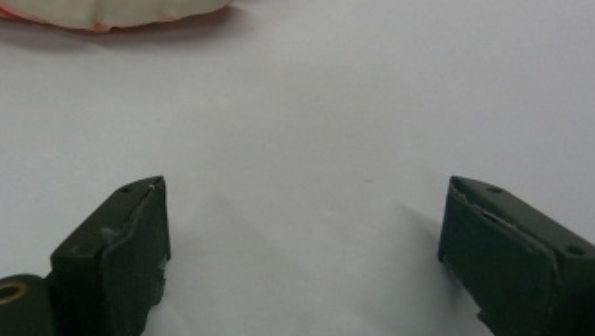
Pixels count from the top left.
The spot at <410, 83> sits 14.8 cm from the camera.
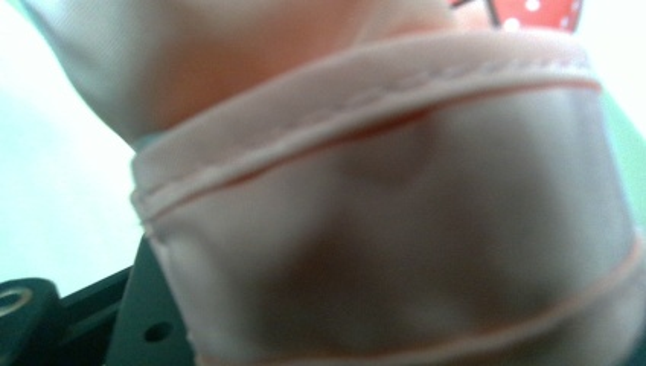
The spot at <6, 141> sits 24.7 cm from the camera.
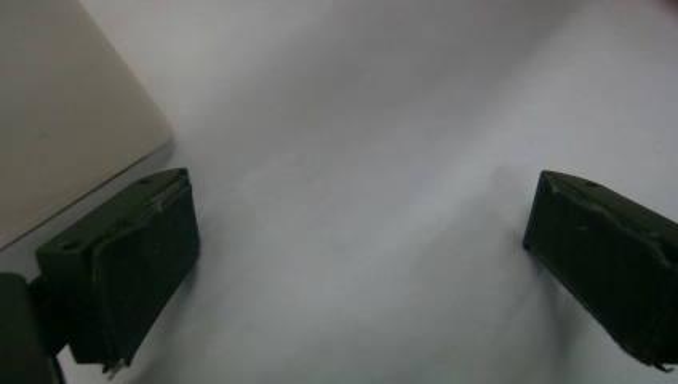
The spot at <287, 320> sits 8.9 cm from the camera.
